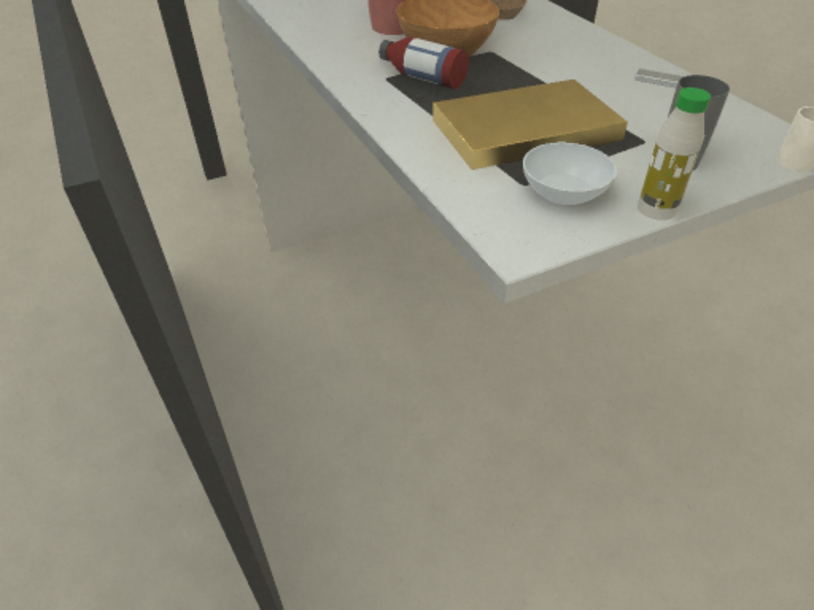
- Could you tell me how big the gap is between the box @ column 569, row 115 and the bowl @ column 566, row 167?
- 2.7 cm.
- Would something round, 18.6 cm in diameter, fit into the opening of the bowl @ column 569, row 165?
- No.
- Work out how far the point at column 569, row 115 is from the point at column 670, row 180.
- 20.7 cm.
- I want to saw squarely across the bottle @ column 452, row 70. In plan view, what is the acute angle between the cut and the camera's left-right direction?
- 55°.
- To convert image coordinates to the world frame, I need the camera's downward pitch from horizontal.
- 44°.
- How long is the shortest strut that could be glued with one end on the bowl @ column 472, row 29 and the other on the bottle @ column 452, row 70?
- 1.3 cm.
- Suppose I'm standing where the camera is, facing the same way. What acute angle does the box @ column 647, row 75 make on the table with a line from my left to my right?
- 28°.
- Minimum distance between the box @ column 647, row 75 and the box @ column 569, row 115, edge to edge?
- 12.2 cm.
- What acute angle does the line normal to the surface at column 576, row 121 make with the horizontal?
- 89°.
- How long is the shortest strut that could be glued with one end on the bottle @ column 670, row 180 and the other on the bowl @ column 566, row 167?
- 3.2 cm.
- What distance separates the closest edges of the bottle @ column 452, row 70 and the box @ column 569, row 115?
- 6.8 cm.
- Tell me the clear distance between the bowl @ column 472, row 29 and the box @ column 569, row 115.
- 15.0 cm.
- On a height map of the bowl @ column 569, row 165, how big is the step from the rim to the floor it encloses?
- 3.1 cm.
